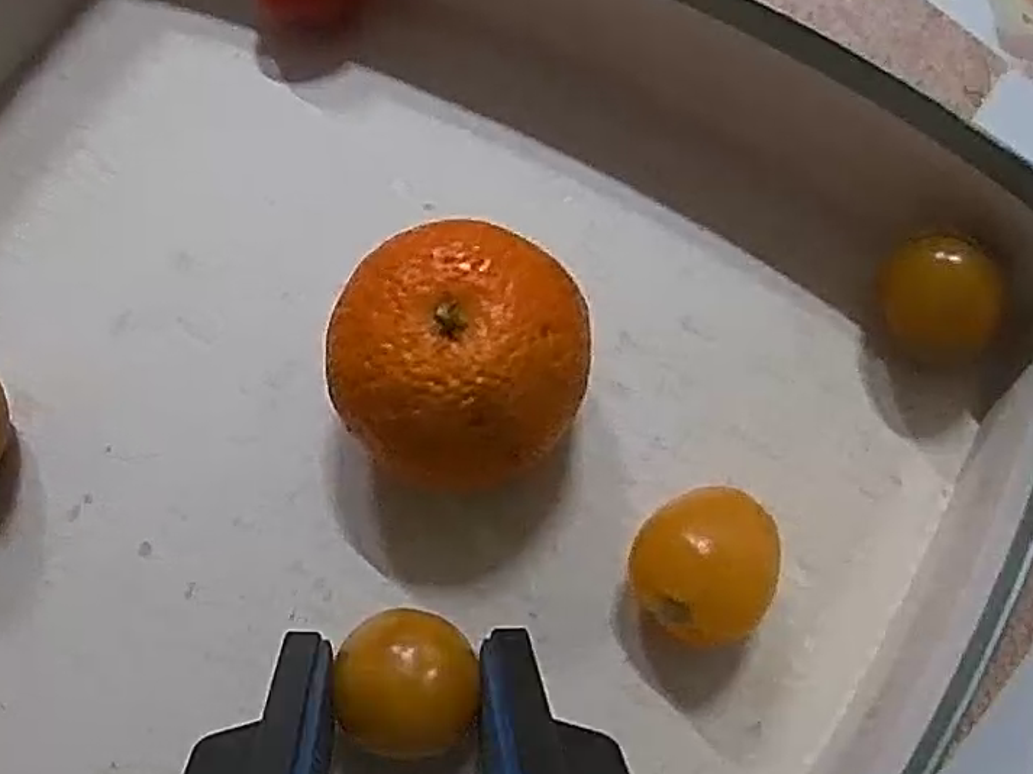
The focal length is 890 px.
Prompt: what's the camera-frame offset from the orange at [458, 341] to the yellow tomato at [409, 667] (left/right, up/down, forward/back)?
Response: 0.2 in to the left, 1.6 in down, 0.0 in forward

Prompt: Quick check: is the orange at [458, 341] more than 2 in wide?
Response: no

